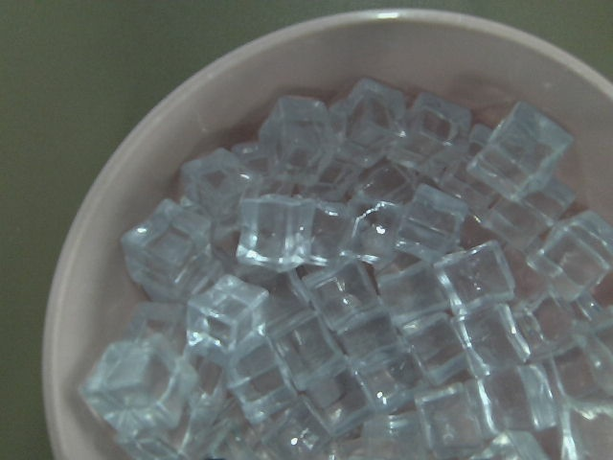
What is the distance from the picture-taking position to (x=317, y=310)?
0.180 meters

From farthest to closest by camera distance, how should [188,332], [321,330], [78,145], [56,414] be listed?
1. [78,145]
2. [321,330]
3. [188,332]
4. [56,414]

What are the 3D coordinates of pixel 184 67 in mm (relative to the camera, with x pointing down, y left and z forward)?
(-79, 61, 218)

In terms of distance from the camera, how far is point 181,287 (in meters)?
0.157

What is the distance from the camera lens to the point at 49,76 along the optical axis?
214 millimetres

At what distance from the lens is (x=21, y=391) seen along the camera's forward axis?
0.216m

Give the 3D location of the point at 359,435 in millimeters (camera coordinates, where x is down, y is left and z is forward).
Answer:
(85, -21, 181)

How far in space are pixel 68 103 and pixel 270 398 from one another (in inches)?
6.62

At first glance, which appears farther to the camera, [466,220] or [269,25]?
[269,25]

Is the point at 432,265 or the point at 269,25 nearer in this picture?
the point at 432,265

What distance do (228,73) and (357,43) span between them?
4.2cm

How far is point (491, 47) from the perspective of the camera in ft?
0.435

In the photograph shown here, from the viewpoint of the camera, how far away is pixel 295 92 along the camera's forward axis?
156 mm

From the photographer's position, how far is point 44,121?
0.214 m

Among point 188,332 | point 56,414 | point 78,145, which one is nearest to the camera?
point 56,414

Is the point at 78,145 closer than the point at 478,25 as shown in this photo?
No

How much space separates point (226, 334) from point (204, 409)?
0.092 ft

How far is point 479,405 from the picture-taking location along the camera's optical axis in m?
0.168

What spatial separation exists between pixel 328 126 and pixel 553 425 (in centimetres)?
13.5

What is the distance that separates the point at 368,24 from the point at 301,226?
0.240ft

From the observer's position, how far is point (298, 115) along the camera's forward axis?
157mm

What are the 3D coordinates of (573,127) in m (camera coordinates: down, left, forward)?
(-0.033, -0.088, 0.147)

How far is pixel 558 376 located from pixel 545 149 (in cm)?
8.3
